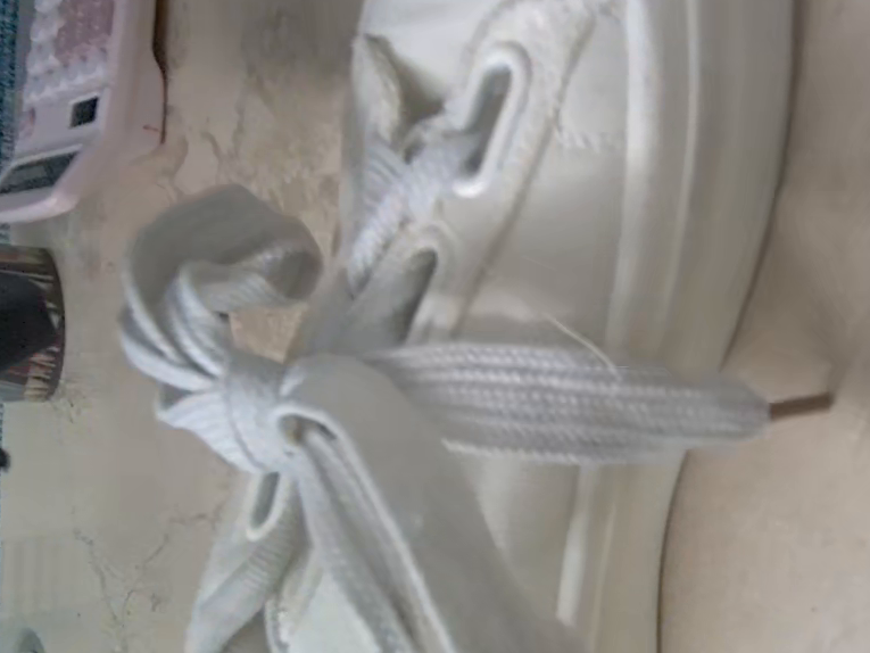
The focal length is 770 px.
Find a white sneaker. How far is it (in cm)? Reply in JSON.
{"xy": [574, 24], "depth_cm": 12.3}
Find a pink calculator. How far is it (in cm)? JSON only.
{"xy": [90, 96], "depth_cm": 32.0}
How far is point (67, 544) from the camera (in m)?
0.441
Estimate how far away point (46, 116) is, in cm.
35.8
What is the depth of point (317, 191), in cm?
25.8
